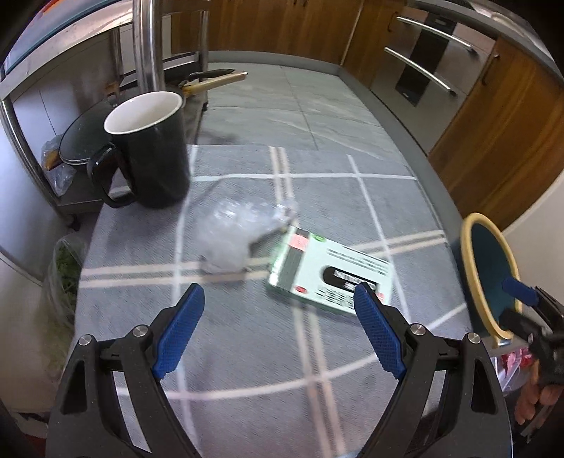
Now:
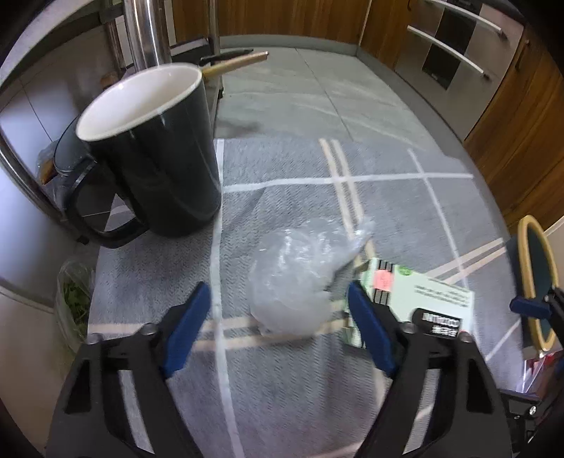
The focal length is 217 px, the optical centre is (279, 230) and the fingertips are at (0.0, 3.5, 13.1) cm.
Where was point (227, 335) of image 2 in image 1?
[182, 274]
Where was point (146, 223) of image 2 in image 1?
[137, 197]
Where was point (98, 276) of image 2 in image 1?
[96, 233]
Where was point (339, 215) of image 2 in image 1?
[274, 200]
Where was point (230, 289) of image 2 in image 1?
[188, 243]
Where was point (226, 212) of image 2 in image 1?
[192, 194]
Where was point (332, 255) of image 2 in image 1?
[257, 219]
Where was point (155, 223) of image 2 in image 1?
[143, 196]
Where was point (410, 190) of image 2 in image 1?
[341, 185]
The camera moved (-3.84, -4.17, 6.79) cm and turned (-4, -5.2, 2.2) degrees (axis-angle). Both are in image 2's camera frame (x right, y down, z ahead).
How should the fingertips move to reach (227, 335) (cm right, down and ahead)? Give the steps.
In image 1: (182, 274)
Lens distortion: too large to triangulate
Depth ≈ 13.6 cm
Right of the camera ≈ -3.7 cm
Down from the camera ≈ 7.3 cm
From the fingertips = (right, down, depth) − fingertips = (-3.7, 7.3, 13.6) − (0.0, 3.5, 13.1) = (-3.7, 3.8, 0.5) cm
Between the fingers? no
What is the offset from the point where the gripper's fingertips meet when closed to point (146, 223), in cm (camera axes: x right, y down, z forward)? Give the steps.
In image 1: (137, 197)
Lens distortion: too large to triangulate
Depth ≈ 14.3 cm
Right of the camera ≈ -10.1 cm
Down from the camera ≈ -0.5 cm
From the fingertips = (right, down, depth) − fingertips = (-10.1, -0.5, 14.3) − (0.0, 3.5, 13.1) = (-10.1, -4.0, 1.2) cm
Between the fingers? no
